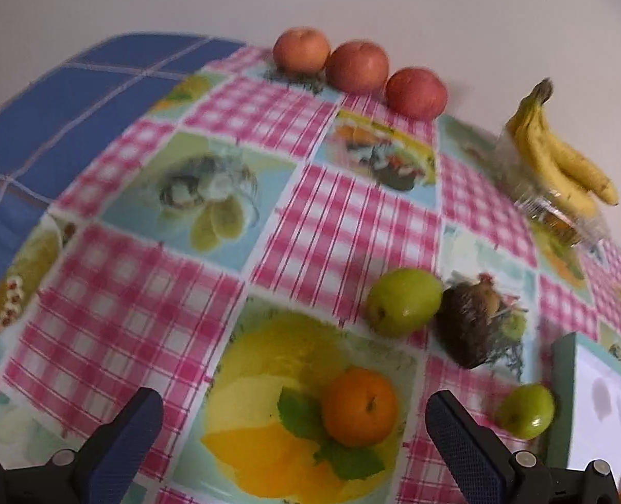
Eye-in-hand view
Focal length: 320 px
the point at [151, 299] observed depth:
167 millimeters
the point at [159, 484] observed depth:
112 millimeters
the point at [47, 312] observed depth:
143 millimeters
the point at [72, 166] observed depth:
211 millimeters
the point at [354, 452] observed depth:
145 millimeters
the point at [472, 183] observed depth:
313 millimeters
